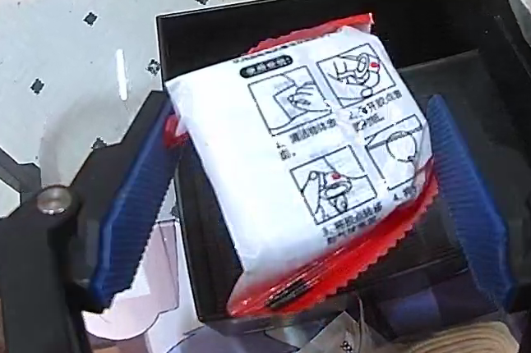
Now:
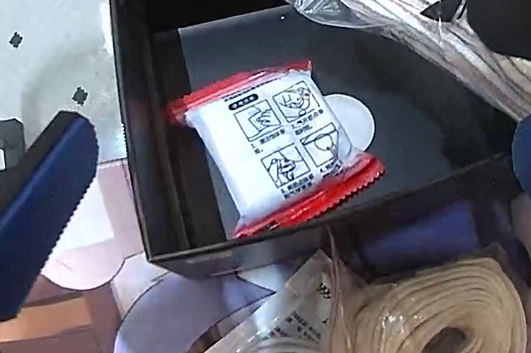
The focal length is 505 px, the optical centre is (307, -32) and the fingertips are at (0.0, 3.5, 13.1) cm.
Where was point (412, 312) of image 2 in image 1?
out of view
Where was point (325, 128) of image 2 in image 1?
[370, 183]
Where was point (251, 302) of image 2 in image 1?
out of view
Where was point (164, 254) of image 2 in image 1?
[213, 297]
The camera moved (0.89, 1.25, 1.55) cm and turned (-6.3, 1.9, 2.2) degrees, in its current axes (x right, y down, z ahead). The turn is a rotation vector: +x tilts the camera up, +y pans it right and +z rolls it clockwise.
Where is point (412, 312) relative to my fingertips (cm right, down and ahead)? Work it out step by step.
Same point in image 1: out of view, so can't triangulate
Depth by eye: about 13.3 cm
Right of the camera: about 3.4 cm
Down from the camera: about 11.1 cm
From the fingertips = (right, down, depth) - fingertips = (3.4, 11.1, 13.3) - (0.0, 3.5, 13.1) = (3.4, 7.6, 0.2) cm
Between the fingers? no
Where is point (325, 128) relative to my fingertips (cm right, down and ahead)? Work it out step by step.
Same point in image 1: (370, 183)
Lens distortion: too large to triangulate
Depth by eye: about 17.5 cm
Right of the camera: about 0.6 cm
Down from the camera: about 5.7 cm
From the fingertips = (right, down, depth) - fingertips = (0.6, 5.7, 17.5) - (0.0, 3.5, 13.1) = (0.6, 2.2, 4.4) cm
Between the fingers? no
